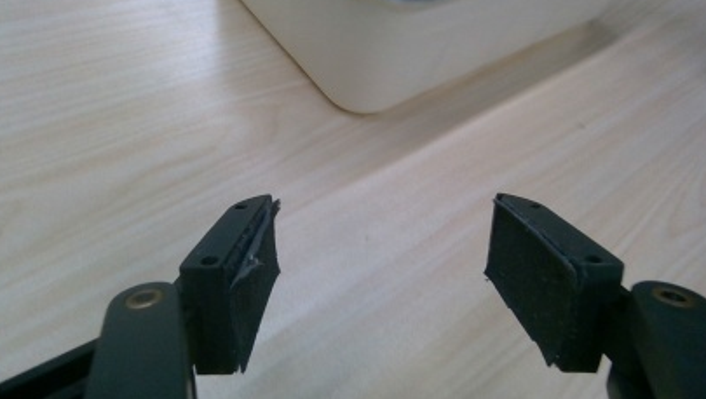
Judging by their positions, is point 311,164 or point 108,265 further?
point 311,164

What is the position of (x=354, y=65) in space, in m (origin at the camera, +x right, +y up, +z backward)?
(0.001, 0.066, -0.186)

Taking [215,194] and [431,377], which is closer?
[431,377]

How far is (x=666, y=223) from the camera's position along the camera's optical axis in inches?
8.56

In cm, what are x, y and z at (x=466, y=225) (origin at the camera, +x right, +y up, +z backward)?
(5.8, -1.3, -19.4)

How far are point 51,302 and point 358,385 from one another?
0.407ft

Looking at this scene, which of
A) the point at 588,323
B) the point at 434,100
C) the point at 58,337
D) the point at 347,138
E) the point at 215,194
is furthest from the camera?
the point at 434,100

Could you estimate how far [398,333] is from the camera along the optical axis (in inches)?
6.32

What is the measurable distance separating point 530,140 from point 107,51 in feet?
0.85

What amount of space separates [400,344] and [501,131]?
0.15m

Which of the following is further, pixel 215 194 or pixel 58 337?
pixel 215 194

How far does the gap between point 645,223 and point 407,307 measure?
15.3 centimetres

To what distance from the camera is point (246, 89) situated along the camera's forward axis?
21.8 centimetres

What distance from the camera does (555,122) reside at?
0.25 m

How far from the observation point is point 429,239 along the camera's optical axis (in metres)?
0.19

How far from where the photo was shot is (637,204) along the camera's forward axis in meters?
0.22

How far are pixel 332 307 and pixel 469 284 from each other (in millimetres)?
66

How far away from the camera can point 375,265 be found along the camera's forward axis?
0.17 m

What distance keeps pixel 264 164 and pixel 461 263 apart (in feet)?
0.36

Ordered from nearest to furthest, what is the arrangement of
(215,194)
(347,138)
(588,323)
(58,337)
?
1. (588,323)
2. (58,337)
3. (215,194)
4. (347,138)

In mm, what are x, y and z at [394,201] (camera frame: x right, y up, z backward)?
(21, -1, -195)

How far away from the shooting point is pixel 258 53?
0.24 m

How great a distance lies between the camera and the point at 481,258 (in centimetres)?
18.6
